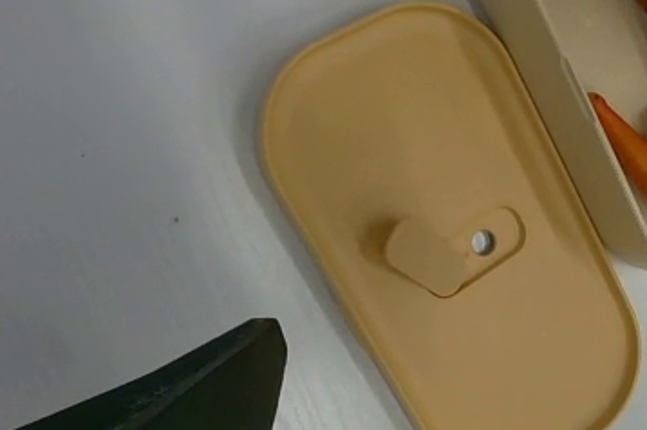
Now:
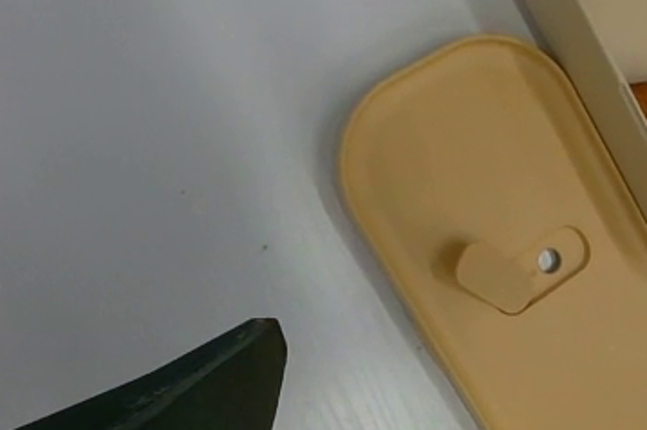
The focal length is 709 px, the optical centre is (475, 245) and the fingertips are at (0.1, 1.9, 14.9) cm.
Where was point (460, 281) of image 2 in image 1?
[389, 261]
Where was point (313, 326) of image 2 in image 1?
[230, 306]
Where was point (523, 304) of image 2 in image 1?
[455, 287]
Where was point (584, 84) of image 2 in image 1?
[523, 57]
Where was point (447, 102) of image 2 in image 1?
[380, 70]
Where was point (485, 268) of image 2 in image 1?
[416, 248]
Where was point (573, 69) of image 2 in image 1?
[513, 42]
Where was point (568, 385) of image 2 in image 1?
[500, 372]
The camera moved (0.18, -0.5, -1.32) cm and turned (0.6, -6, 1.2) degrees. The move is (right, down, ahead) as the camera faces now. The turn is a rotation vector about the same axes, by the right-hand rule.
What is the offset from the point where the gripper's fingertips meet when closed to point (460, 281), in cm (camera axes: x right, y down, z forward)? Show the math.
Same point in image 1: (389, 261)
Lens distortion: small
With the camera's turn undone = (389, 261) rotated by (-0.6, 6, -1.2) degrees = (464, 269)
Shift in y = 269 - 281 = -12 px
Pixels from centre = 269 - 245 = 24 px
Depth = (focal length * move down - pixels from centre * move ahead) / shift = (709 * (-0.5) - 24 * (-1.32)) / (-12) = (-354.5 - (-31.68)) / (-12) = -322.82 / (-12) = 26.9 cm
Right of the camera = (x - centre x) * depth / focal length = (460 - 475) * 26.9 / 709 = -0.6 cm
Down from the camera = (y - centre y) * depth / focal length = (281 - 245) * 26.9 / 709 = 1.4 cm
From the fingertips = (right, down, depth) - fingertips = (-0.6, 1.4, 26.9) - (0.1, 1.9, 14.9) = (-0.7, -0.5, 12.0) cm
Between the fingers? no
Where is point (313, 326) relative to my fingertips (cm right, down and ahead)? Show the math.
Same point in image 1: (230, 306)
Lens distortion: small
With the camera's turn undone = (230, 306) rotated by (-0.6, 6, -1.2) degrees = (312, 316)
Shift in y = 316 - 326 = -10 px
Pixels from centre = 316 - 245 = 71 px
Depth = (focal length * move down - pixels from centre * move ahead) / shift = (709 * (-0.5) - 71 * (-1.32)) / (-10) = (-354.5 - (-93.72)) / (-10) = -260.78 / (-10) = 26.1 cm
Right of the camera = (x - centre x) * depth / focal length = (313 - 475) * 26.1 / 709 = -6.0 cm
Down from the camera = (y - centre y) * depth / focal length = (326 - 245) * 26.1 / 709 = 3.0 cm
From the fingertips = (right, down, depth) - fingertips = (-6.0, 3.0, 26.1) - (0.1, 1.9, 14.9) = (-6.1, 1.1, 11.2) cm
Between the fingers? no
